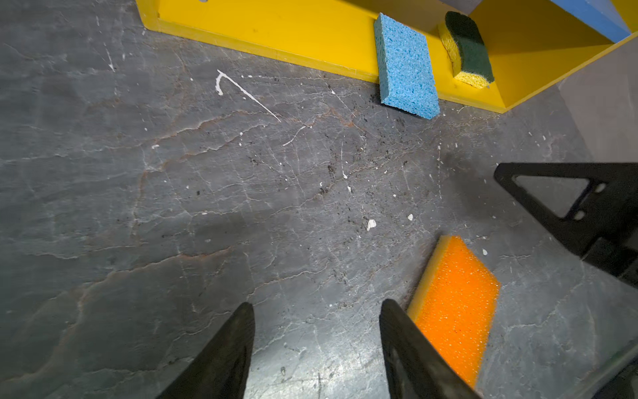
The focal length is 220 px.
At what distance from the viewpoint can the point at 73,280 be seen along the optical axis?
129 mm

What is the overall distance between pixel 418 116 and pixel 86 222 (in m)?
0.338

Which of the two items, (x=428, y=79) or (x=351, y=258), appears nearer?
(x=351, y=258)

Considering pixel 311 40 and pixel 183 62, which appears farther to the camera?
pixel 311 40

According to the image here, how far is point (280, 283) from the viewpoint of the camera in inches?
6.70

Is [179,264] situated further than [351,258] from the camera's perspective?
No

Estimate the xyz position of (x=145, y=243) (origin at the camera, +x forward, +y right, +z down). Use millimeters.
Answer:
(146, -114, 33)

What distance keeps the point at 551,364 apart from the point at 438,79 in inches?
13.83

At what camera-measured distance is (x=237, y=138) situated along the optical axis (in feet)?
0.629

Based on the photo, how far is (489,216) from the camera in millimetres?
290

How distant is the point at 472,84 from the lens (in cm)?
35.1

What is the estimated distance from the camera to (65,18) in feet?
0.551

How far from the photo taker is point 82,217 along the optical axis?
0.453 feet

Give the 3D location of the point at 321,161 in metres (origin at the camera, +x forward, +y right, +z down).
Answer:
(0.218, 0.003, -0.025)

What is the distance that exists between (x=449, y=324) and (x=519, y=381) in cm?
12.5

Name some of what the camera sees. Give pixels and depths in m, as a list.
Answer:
- dark-green wavy sponge (469, 52): 0.333 m
- orange sponge (455, 311): 0.199 m

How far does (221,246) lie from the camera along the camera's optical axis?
0.534 ft

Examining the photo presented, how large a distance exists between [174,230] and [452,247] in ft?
0.801
